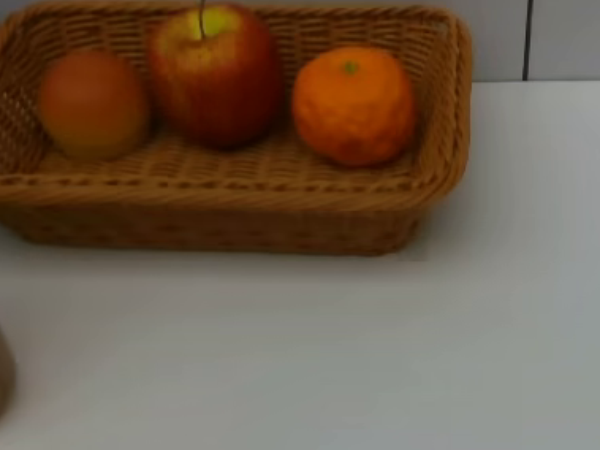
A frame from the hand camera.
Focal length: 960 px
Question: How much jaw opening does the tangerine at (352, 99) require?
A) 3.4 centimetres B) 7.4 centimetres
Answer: B) 7.4 centimetres

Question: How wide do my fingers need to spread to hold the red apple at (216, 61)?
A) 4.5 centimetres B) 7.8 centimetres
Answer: B) 7.8 centimetres

